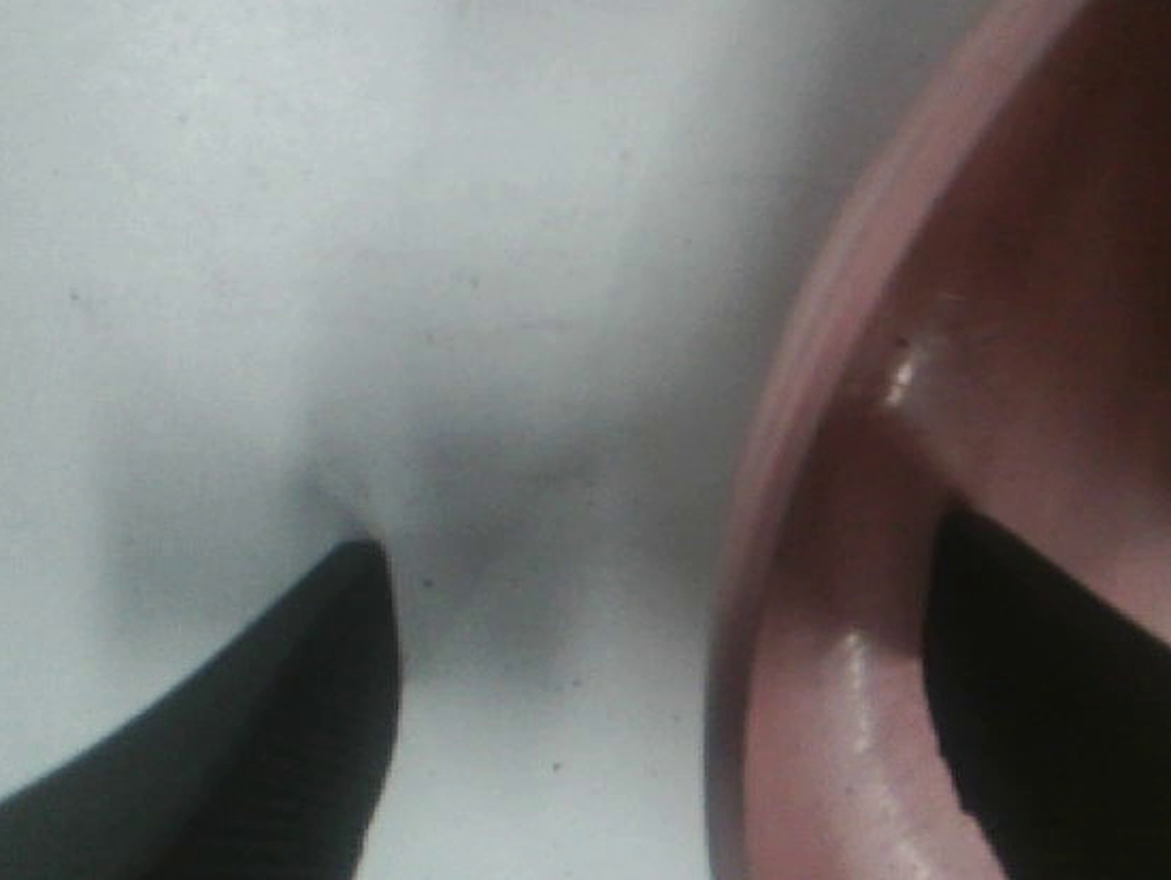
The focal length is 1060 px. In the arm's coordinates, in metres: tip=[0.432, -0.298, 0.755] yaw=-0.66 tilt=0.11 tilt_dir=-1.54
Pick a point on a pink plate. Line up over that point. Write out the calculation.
Pink plate: at (767, 457)
Going straight down, the gripper lands at: (643, 607)
Offset right in the image ≈ 0.011 m
Offset up in the image ≈ 0.024 m
Image right, in the arm's axes = (cos(yaw), sin(yaw)) = (cos(-0.66), sin(-0.66)) = (0.790, -0.613)
Image up, in the arm's axes = (-sin(yaw), cos(yaw)) = (0.613, 0.790)
Move = offset right * image right + offset up * image up = 0.011 * (0.790, -0.613) + 0.024 * (0.613, 0.790) = (0.023, 0.012) m
Goal = tip + move = (0.432, -0.298) + (0.023, 0.012) = (0.455, -0.286) m
Distance to move = sqrt(0.023^2 + 0.012^2) = 0.026 m
Lined up to begin with (within 0.02 m)? 0.026 >= 0.02, so no
